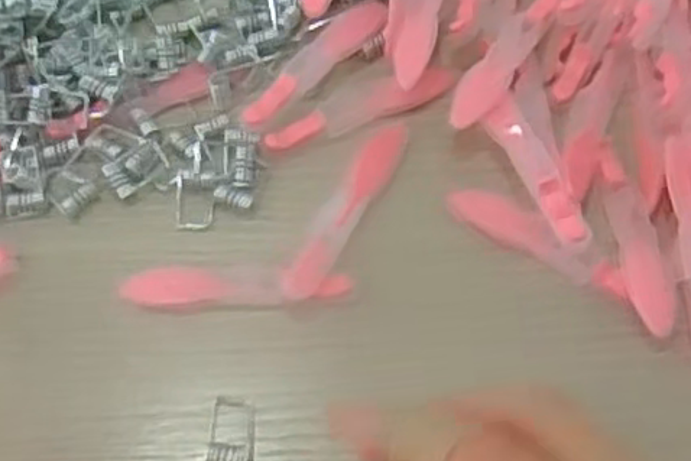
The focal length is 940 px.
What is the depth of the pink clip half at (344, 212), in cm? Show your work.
Opposite edges: (404, 125), (302, 300)
Real size ≈ 7.1 cm
Size in the image = √((404 − 302)² + (300 − 125)²) = 203 px
Depth = focal length × real size / size in the image = 940 × 7.1 / 203 = 32.9 cm
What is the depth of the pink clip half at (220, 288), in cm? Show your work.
Opposite edges: (118, 288), (352, 288)
Real size ≈ 7.9 cm
Size in the image = 352 − 118 = 234 px
Depth = focal length × real size / size in the image = 940 × 7.9 / 234 = 31.7 cm
